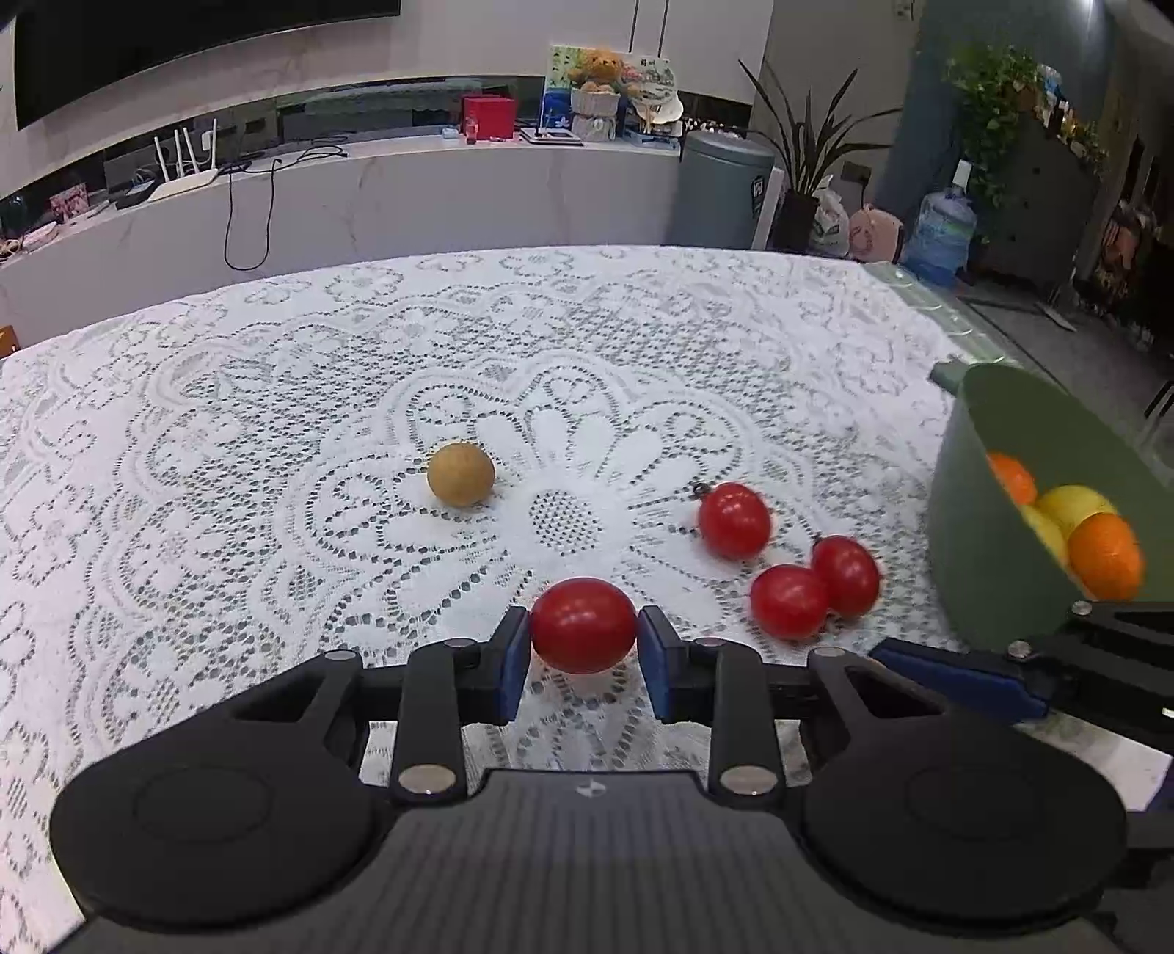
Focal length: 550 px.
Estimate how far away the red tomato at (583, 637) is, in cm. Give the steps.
Actual size: about 2.7 cm
Edges: (583, 577), (583, 674)
Size in pixels = 674 - 577 = 97 px
Depth = focal length * actual size / size in pixels = 550 * 2.7 / 97 = 15.3 cm
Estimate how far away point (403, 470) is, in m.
0.24
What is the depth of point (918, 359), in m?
0.40
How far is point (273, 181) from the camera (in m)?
1.04
